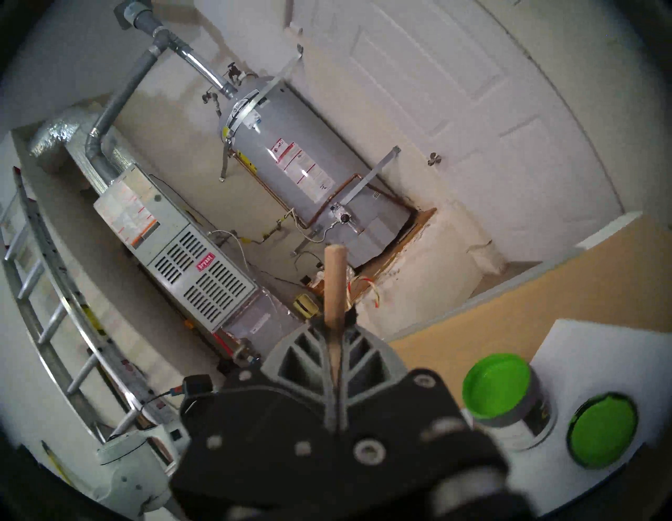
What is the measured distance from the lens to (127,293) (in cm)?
144.7

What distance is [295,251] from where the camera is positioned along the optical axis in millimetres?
2200

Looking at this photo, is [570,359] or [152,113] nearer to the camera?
[570,359]

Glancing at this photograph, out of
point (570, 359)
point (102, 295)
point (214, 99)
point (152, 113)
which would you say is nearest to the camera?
point (570, 359)

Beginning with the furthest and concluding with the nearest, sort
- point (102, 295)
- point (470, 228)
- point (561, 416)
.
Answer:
point (470, 228) > point (102, 295) > point (561, 416)

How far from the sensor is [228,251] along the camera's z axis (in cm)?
145.9

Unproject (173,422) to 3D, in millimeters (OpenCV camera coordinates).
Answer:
(-214, 226, 297)

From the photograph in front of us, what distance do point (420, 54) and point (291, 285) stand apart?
179.3 cm

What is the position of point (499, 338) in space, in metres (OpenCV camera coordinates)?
(0.235, 0.118, 0.332)

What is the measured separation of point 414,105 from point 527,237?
942 mm

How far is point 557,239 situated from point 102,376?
251.3 cm

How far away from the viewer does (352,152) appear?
180.2cm

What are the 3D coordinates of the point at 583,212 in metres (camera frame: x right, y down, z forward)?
(1.085, -0.182, 0.920)

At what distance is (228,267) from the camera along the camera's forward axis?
138.7 centimetres

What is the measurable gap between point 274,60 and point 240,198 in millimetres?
1094

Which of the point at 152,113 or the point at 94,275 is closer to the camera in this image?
the point at 94,275

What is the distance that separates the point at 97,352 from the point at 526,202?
2.110 metres

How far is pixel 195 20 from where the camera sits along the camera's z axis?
1.840 metres

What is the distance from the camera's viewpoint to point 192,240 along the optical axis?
53.20 inches

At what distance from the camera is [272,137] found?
5.327 ft

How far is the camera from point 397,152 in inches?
60.83

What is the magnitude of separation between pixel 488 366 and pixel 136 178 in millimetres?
1740

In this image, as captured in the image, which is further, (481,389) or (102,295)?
(102,295)
